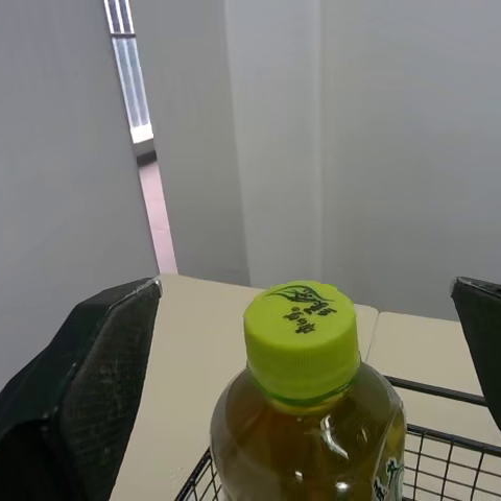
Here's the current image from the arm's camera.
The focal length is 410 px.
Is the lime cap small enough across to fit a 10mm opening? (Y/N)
N

